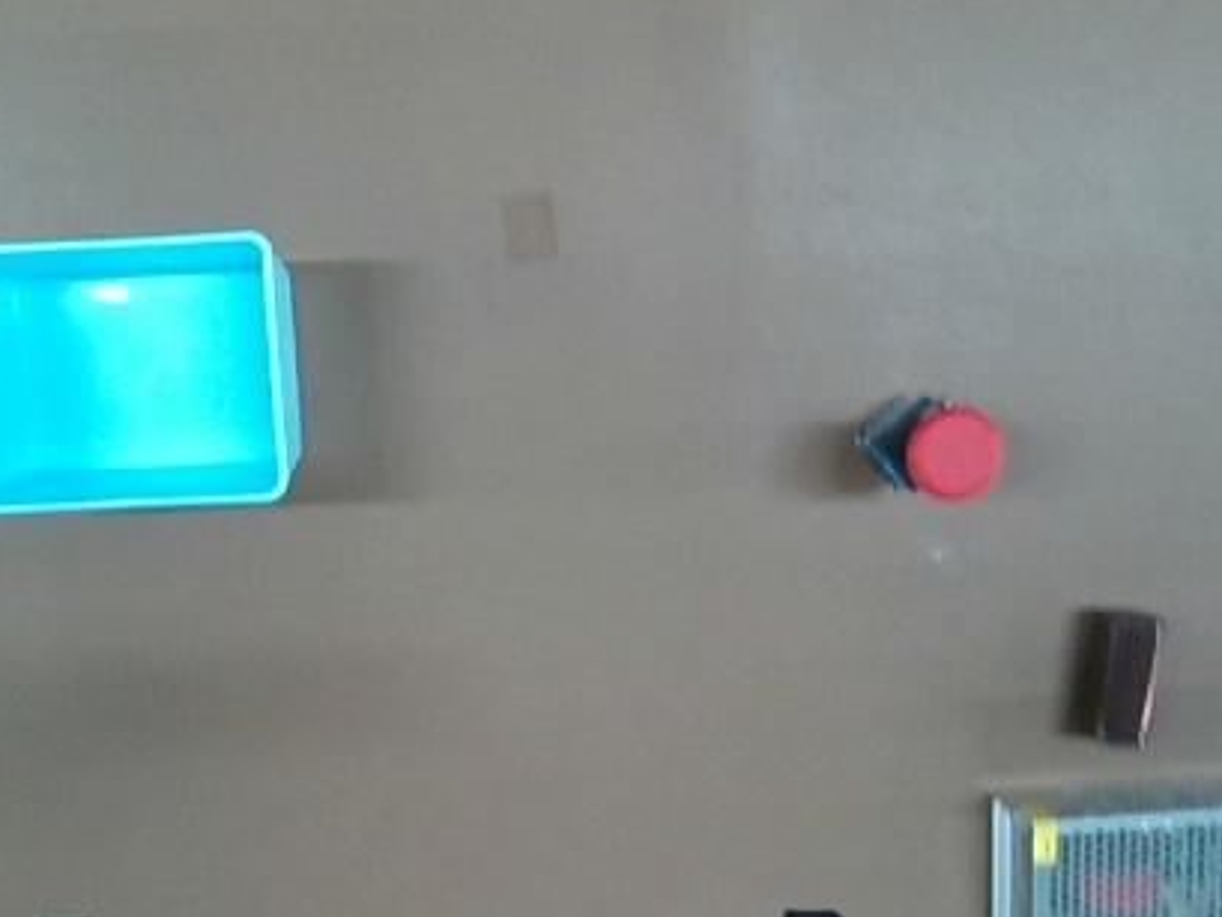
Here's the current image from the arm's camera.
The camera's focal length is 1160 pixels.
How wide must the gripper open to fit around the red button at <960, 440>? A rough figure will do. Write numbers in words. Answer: four centimetres
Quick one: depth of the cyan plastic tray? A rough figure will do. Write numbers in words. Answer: fifty-three centimetres
